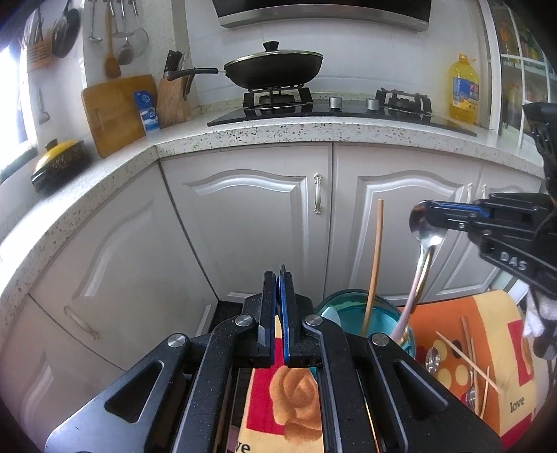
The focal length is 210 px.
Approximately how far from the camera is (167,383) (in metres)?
0.044

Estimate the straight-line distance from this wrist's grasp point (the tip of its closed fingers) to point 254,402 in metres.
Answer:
0.244

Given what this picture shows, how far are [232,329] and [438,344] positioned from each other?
37.9cm

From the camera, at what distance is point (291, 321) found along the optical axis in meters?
0.081

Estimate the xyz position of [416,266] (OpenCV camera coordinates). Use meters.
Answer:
(0.483, 0.131, 0.615)

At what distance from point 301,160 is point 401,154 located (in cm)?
23.4

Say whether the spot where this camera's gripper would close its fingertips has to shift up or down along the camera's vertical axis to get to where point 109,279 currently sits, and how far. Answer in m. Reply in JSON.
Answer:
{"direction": "down", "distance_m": 0.076}

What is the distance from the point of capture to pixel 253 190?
0.531 meters

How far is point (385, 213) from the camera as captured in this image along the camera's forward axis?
1.682ft

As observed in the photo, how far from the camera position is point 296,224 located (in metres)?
0.579

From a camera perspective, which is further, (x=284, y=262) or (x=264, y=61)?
(x=284, y=262)

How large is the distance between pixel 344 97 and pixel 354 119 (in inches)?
21.71

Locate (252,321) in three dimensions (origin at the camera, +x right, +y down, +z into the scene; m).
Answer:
(-0.009, 0.037, 0.079)

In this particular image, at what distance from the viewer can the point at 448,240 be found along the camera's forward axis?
52.8 cm

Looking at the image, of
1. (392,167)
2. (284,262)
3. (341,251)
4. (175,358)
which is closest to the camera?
(175,358)

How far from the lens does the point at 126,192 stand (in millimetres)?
399

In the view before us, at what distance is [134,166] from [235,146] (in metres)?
0.241

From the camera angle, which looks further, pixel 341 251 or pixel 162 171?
pixel 341 251

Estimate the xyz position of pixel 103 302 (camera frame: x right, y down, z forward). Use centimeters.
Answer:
(-36.1, 15.7, 32.3)

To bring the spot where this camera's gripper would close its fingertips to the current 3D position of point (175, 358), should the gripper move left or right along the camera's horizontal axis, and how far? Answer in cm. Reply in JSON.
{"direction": "left", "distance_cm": 3.3}

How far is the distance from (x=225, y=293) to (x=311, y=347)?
86.2cm

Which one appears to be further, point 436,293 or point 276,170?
point 436,293

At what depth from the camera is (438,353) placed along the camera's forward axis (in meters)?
0.231

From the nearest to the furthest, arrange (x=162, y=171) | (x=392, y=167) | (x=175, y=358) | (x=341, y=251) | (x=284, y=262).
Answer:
(x=175, y=358), (x=392, y=167), (x=162, y=171), (x=341, y=251), (x=284, y=262)

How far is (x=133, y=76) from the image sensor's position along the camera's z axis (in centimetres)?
58.3

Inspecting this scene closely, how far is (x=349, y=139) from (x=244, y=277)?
0.584 metres

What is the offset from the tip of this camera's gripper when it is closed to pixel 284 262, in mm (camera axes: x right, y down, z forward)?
(31, 75, 550)
